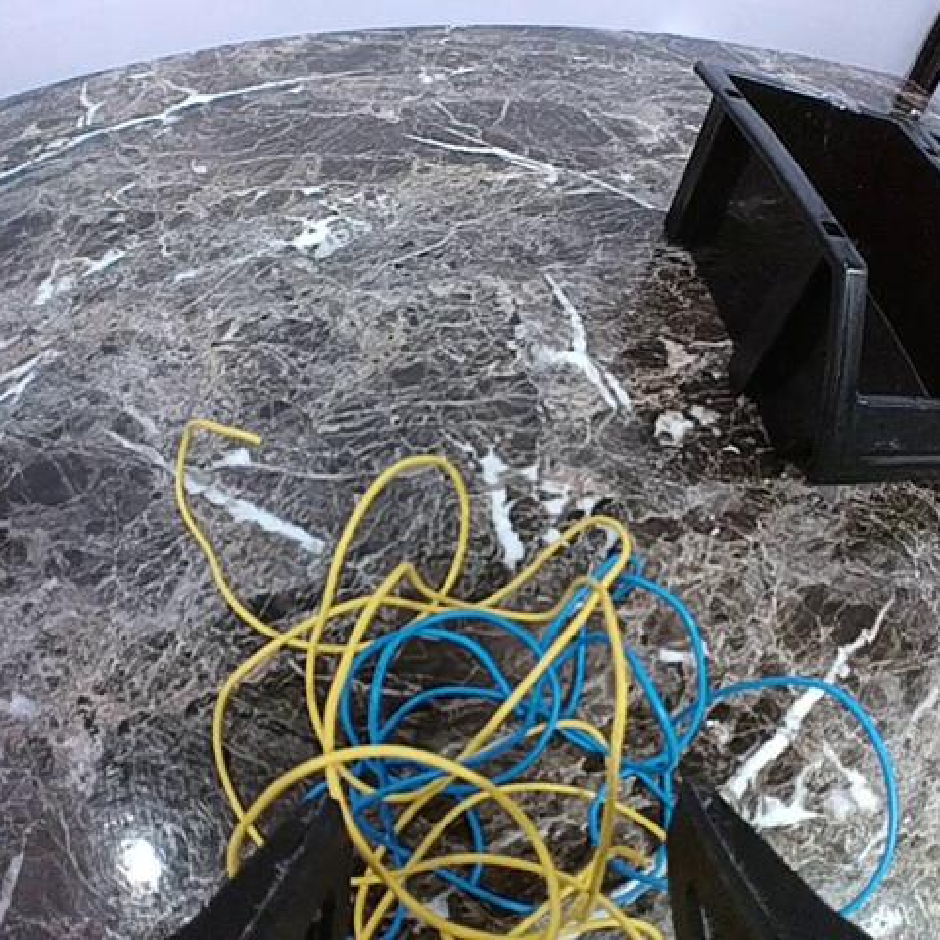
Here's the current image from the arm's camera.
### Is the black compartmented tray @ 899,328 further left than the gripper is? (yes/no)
no

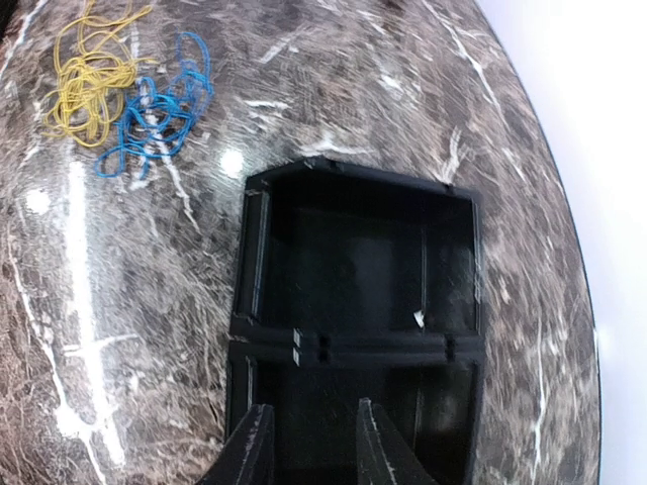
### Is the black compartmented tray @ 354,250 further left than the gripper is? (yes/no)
no

